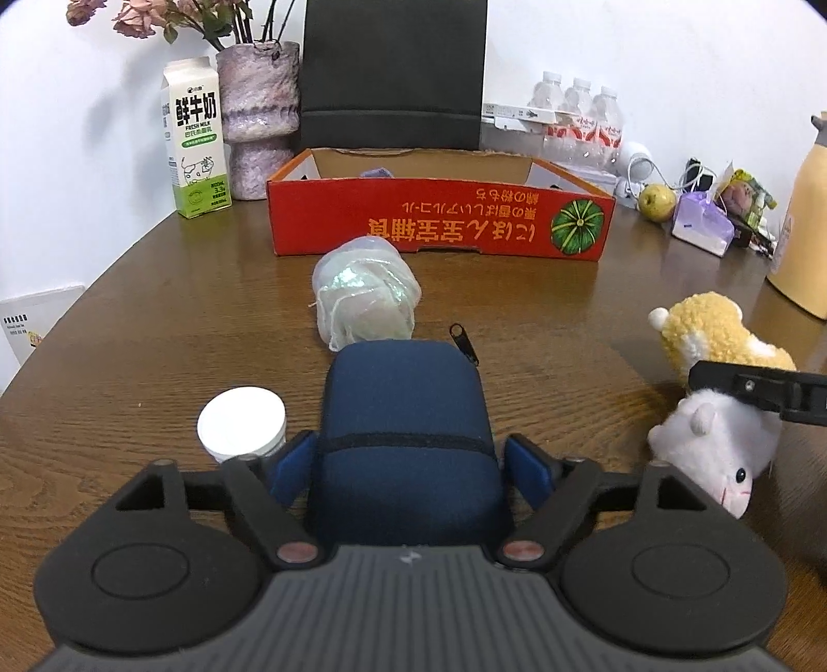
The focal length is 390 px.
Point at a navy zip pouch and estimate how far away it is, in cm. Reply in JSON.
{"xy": [408, 413], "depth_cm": 14.2}
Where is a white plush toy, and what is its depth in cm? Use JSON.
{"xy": [719, 454], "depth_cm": 11.7}
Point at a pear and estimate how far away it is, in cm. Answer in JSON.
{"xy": [656, 201], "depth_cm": 52.6}
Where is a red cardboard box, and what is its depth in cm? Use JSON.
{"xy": [439, 228], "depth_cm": 33.6}
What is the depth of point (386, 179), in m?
0.303
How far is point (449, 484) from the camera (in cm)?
12.0
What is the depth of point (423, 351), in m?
0.173
